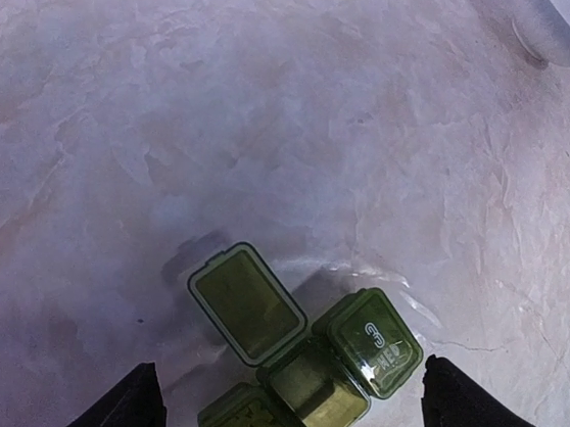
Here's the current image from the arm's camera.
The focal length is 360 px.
closer to camera (the containers seen at (313, 377) vs the spot at (243, 236)) ... the containers seen at (313, 377)
the spot at (201, 78) depth (from camera) ... 16.1 centimeters
the spot at (396, 49) camera depth ... 21.1 centimeters
lens-to-spot at (55, 89) distance ... 13.7 centimeters
camera range to the spot at (520, 394) ... 17.5 centimeters
